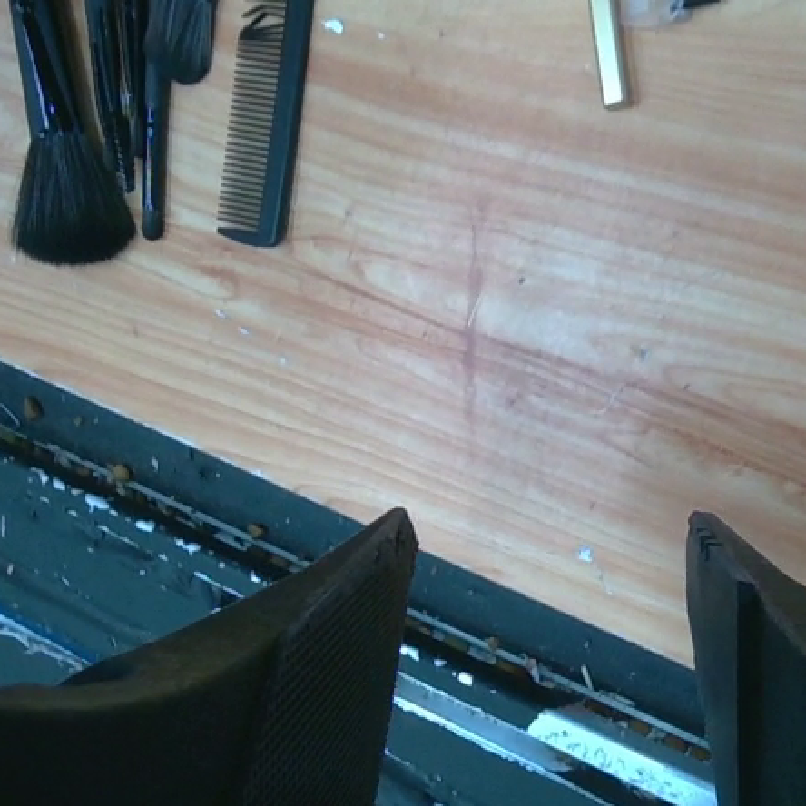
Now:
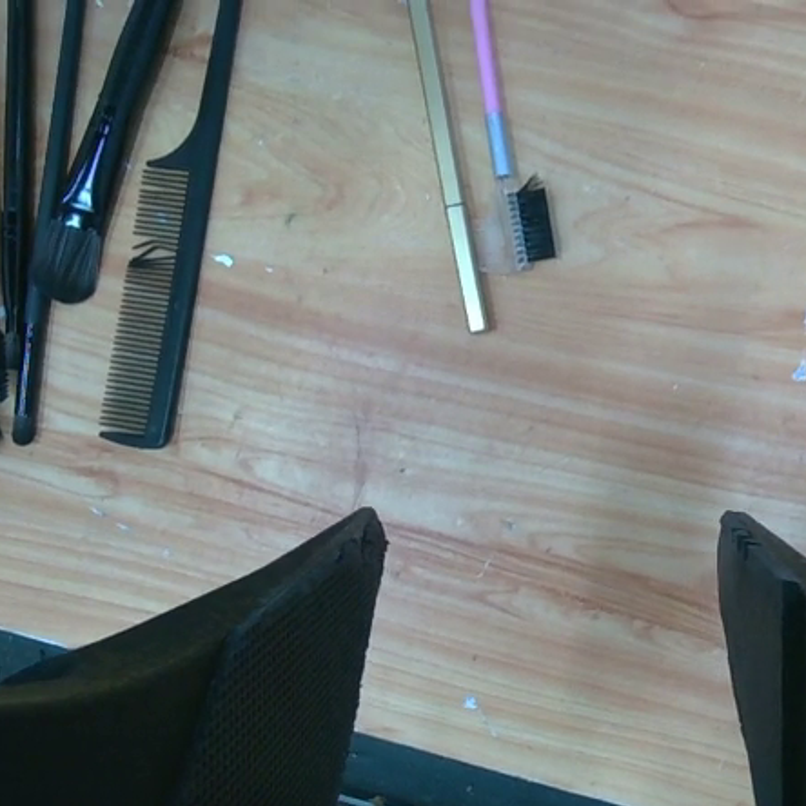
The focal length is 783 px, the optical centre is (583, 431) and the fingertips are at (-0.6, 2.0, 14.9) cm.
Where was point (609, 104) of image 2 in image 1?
out of view
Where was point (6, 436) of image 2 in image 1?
[138, 230]
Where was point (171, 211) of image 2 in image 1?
out of view
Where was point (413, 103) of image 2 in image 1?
out of view
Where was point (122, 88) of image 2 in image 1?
out of view
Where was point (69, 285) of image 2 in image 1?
[183, 64]
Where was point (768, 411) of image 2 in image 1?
out of view
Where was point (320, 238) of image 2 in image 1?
out of view
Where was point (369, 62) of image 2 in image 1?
out of view
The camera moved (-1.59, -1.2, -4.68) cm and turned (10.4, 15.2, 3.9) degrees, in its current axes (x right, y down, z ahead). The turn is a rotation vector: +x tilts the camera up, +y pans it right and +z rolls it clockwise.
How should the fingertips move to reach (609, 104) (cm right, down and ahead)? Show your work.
Match in image 1: out of view, so can't triangulate
Depth ≈ 24.6 cm
Right of the camera = (x - centre x) · depth / focal length = (609 - 583) · 24.6 / 783 = 0.8 cm
Down from the camera = (y - centre y) · depth / focal length = (104 - 431) · 24.6 / 783 = -10.3 cm
Offset = (right, down, depth) - fingertips = (0.8, -10.3, 24.6) - (-0.6, 2.0, 14.9) = (1.4, -12.3, 9.7) cm
Between the fingers? no
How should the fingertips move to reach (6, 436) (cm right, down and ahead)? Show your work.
Match in image 1: (138, 230)
Lens distortion: small
Corrected for the turn = (138, 230) rotated by (-10.4, -15.2, -3.9) degrees = (-185, 393)
Shift in x = -185 - 6 = -191 px
Pixels from centre = -185 - 583 = -768 px
Depth = (focal length · move right - pixels from centre · move ahead) / shift = (783 · (-1.59) - (-768) · (-4.68)) / (-191) = (-1244.97 - 3594.24) / (-191) = -4839.21 / (-191) = 25.3 cm
Right of the camera ≈ -18.9 cm
Down from the camera ≈ 0.2 cm
Offset = (right, down, depth) - fingertips = (-18.9, 0.2, 25.3) - (-0.6, 2.0, 14.9) = (-18.3, -1.8, 10.4) cm
Between the fingers? no
